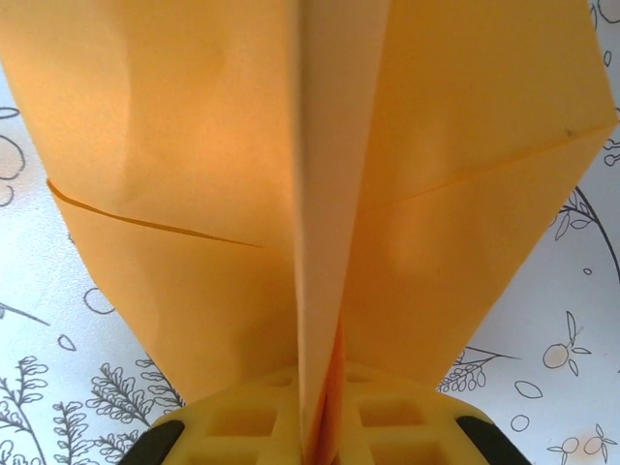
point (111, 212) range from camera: 7 cm.
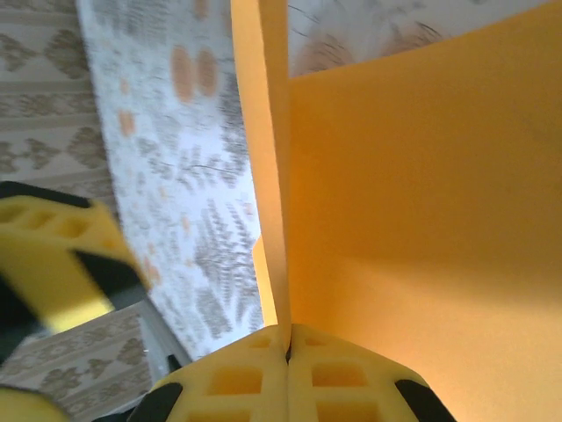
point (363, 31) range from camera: 12 cm.
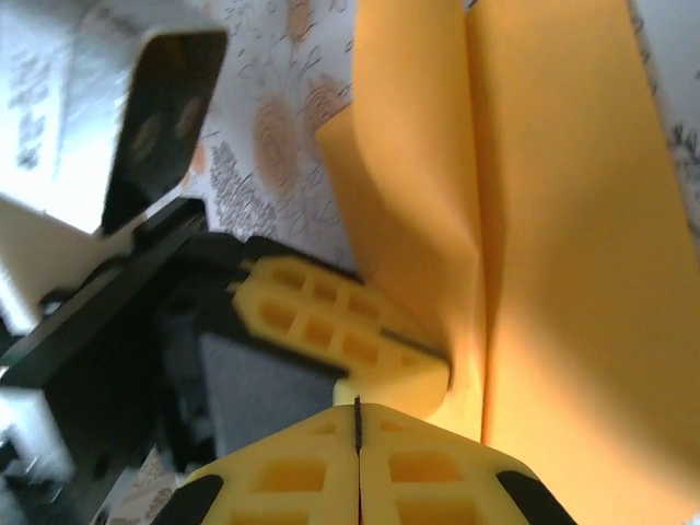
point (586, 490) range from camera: 10 cm.
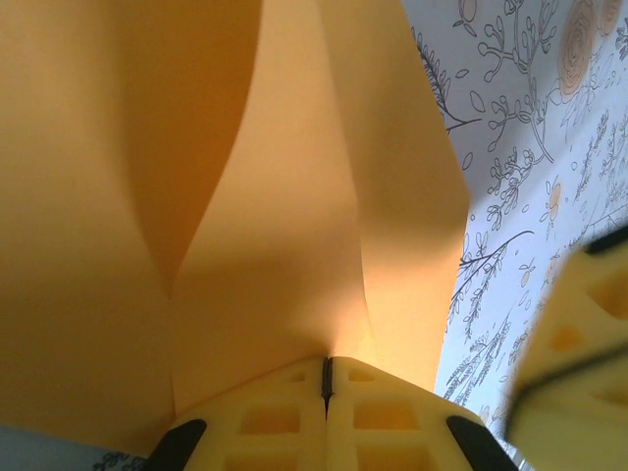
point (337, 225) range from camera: 8 cm.
